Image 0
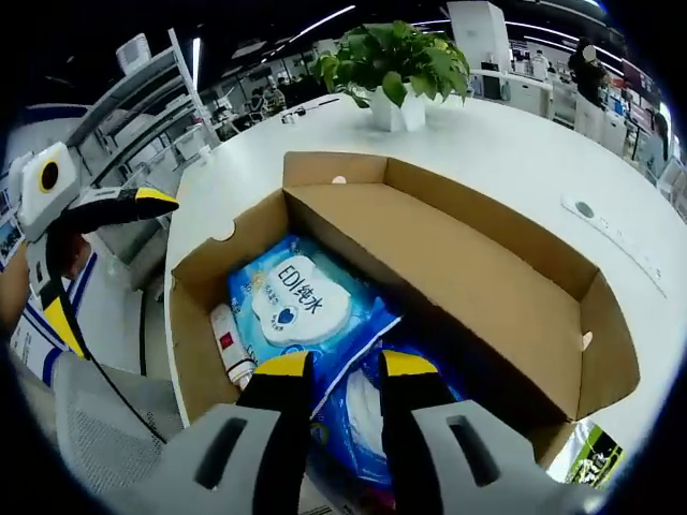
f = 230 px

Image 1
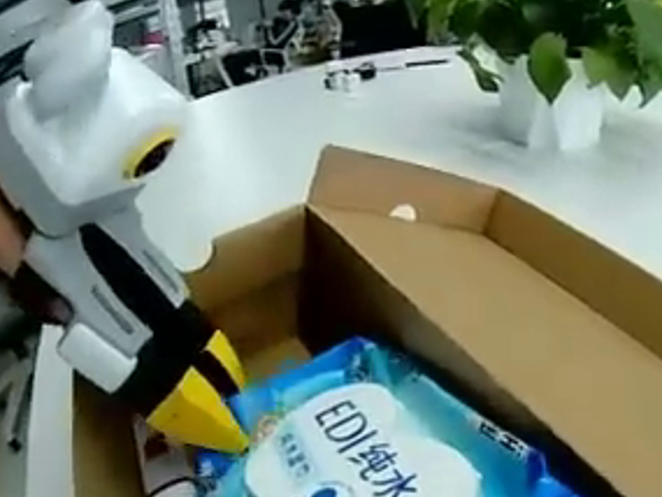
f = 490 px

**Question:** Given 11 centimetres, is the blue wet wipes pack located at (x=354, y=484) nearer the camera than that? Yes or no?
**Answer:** no

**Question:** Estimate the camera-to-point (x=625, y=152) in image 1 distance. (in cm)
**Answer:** Close to 55.2 centimetres.

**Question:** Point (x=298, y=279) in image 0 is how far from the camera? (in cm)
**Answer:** Looks like 19.6 centimetres.

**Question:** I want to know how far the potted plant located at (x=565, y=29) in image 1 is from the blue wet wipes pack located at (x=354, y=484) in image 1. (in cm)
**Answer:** Estimated: 50.6 centimetres.

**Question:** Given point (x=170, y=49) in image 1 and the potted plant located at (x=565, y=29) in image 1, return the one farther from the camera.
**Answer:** Point (x=170, y=49) in image 1 is more distant.

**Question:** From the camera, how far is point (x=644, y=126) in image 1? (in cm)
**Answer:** Point (x=644, y=126) in image 1 sits about 64.8 centimetres away.

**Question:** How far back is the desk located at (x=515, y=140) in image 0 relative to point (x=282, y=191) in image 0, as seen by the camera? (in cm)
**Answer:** Roughly 14.5 centimetres farther from the camera.

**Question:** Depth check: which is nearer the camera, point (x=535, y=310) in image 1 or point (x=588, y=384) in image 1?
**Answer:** Point (x=588, y=384) in image 1.

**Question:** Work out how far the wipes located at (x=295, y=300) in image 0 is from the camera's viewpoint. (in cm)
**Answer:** That's 17.7 centimetres.

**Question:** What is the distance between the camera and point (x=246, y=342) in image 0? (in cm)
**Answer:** It's about 17.4 centimetres away.

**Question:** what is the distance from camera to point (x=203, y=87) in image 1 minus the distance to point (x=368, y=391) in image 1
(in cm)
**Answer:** That's about 492.3 centimetres.

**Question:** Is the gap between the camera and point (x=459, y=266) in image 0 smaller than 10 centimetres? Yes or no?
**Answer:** no

